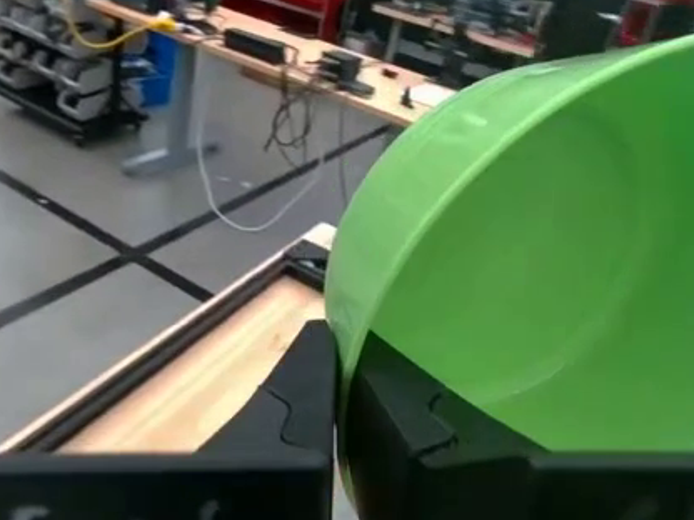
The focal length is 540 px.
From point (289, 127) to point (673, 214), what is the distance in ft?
12.151

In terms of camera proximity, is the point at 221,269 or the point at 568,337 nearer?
the point at 568,337

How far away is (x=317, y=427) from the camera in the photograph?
0.065 metres

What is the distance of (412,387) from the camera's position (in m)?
0.077

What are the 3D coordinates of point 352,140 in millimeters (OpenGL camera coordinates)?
(28, 842, -3838)

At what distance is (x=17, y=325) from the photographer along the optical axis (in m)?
1.649

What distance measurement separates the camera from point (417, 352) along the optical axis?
0.145 m

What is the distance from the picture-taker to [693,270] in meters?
0.148

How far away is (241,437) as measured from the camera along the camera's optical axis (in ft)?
0.201

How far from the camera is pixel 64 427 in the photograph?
474mm

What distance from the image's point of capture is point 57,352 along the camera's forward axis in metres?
1.602

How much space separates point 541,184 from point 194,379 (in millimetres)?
514

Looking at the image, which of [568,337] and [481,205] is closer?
[481,205]

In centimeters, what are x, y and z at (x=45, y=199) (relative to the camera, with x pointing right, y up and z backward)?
(-136.3, 27.5, -230.2)

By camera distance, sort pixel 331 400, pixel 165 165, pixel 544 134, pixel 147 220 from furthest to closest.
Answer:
pixel 165 165 → pixel 147 220 → pixel 544 134 → pixel 331 400

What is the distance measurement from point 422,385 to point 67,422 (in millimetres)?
503

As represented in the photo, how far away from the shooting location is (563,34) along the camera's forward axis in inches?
151.45

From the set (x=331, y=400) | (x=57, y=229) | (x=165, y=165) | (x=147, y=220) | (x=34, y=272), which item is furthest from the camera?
(x=165, y=165)

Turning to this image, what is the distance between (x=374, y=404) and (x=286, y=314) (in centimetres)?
64.8

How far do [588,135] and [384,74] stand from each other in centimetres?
232.0

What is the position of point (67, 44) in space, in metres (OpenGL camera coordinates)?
(-1.384, 1.071, -2.521)

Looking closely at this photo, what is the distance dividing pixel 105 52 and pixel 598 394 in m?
3.057

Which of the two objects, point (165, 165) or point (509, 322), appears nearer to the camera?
point (509, 322)
